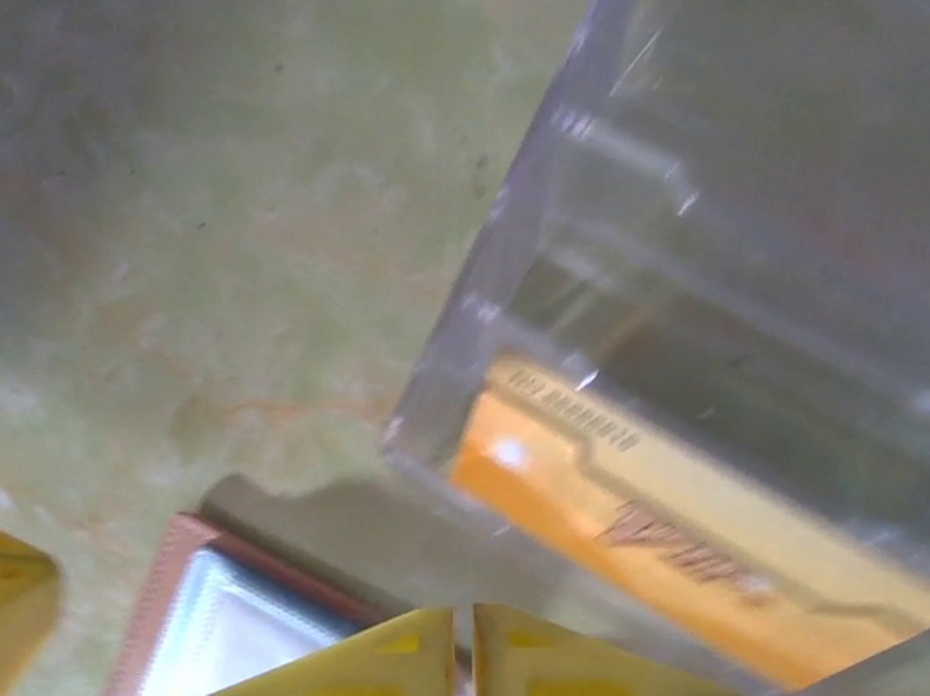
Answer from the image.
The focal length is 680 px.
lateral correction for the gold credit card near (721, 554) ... right: 2in
